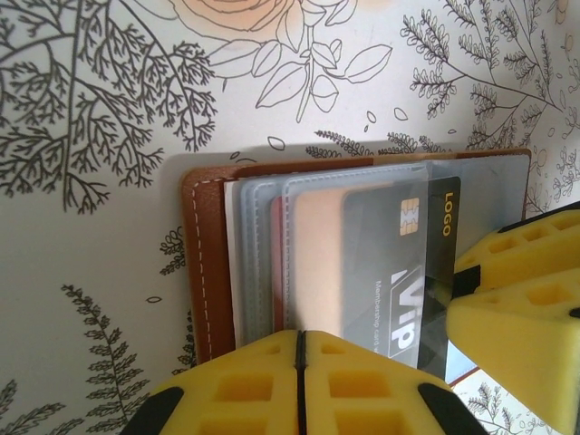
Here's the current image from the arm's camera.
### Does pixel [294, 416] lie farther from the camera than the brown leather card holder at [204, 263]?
no

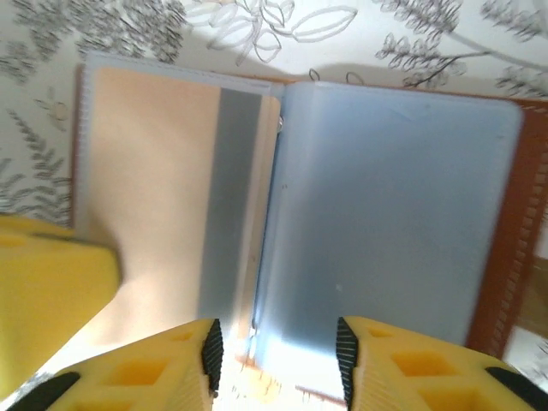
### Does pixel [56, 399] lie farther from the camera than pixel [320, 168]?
no

